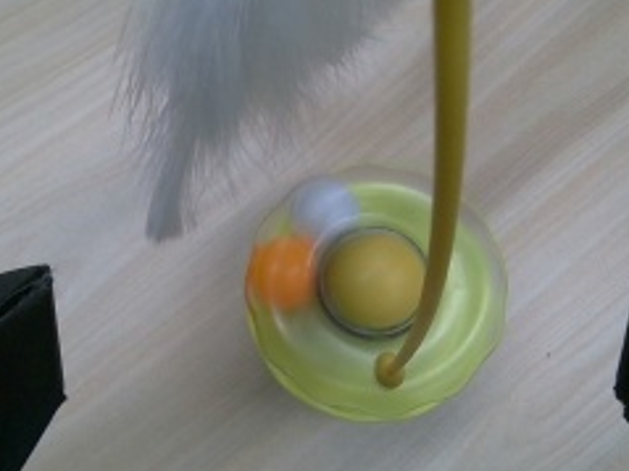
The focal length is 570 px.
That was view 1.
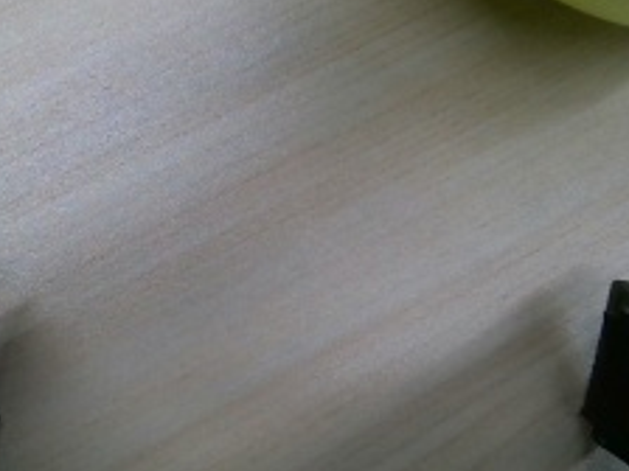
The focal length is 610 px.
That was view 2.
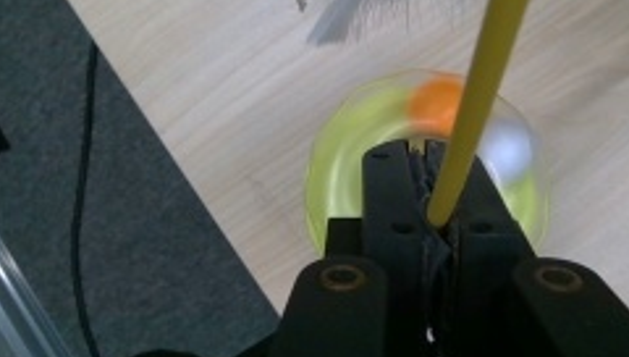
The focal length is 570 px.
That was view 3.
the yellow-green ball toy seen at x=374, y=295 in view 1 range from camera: 178 mm.
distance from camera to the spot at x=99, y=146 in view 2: 99 mm.
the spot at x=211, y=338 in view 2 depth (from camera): 96 mm.
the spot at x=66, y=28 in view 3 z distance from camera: 1028 mm.
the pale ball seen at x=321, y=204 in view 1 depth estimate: 191 mm.
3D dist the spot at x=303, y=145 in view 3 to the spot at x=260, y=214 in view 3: 45 mm.
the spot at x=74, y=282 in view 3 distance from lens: 1061 mm.
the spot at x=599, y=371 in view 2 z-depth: 89 mm.
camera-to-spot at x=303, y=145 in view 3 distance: 316 mm.
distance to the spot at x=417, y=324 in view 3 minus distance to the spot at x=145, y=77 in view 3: -245 mm.
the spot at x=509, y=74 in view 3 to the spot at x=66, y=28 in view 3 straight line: 935 mm.
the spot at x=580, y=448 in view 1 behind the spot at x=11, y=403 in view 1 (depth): 161 mm.
